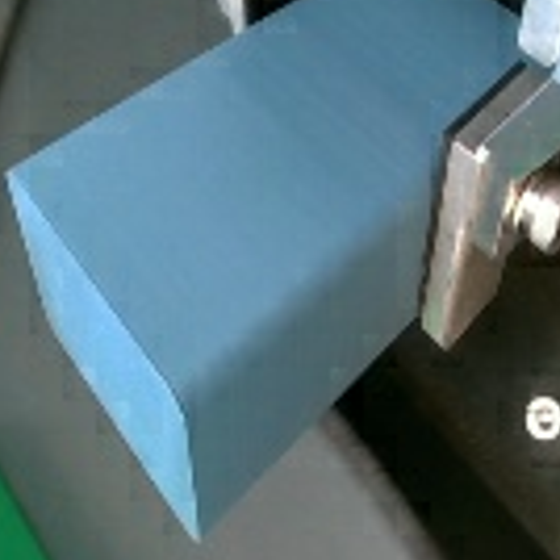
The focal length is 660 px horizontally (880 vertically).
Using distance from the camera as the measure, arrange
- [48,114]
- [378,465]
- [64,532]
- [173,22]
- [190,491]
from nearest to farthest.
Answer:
[190,491] < [378,465] < [173,22] < [64,532] < [48,114]

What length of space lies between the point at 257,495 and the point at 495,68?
0.533ft

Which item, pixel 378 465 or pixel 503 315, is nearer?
pixel 378 465

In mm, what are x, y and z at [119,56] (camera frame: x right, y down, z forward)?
(-75, -78, 318)

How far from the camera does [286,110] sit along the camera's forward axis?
130 mm

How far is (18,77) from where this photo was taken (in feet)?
1.191

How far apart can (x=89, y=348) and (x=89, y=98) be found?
231 millimetres

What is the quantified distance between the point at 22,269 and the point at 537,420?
273 millimetres

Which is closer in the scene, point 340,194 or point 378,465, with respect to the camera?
point 340,194

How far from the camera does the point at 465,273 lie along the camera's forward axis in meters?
0.124

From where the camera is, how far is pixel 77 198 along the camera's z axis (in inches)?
4.52

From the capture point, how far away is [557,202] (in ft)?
0.363

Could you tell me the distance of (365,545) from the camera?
23.0cm

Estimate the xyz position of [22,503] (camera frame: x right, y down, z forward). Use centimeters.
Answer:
(-13.6, 8.9, 34.7)

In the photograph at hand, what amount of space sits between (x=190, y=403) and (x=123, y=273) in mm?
21

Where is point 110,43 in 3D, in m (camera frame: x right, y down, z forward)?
(-0.080, -0.084, 0.321)

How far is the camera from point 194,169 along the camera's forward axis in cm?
12.0

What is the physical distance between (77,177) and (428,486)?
0.109 meters

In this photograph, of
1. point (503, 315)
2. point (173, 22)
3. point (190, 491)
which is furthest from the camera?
point (173, 22)

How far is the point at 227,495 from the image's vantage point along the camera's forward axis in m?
0.112

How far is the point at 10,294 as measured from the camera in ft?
1.183

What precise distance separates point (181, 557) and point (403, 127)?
0.657 ft
